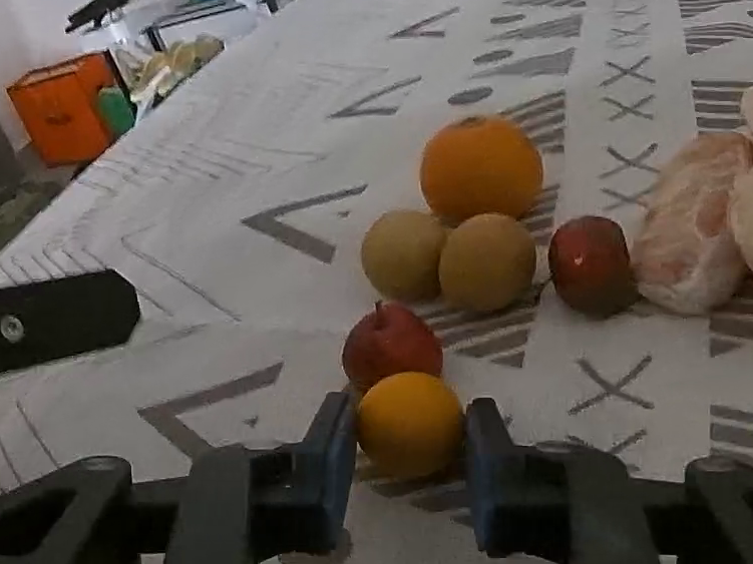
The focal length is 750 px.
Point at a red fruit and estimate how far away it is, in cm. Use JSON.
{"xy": [391, 343], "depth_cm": 18.4}
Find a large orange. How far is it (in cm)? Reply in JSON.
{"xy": [480, 166], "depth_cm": 22.1}
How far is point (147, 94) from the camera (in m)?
1.756
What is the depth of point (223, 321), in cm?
23.5
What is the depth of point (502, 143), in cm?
22.3
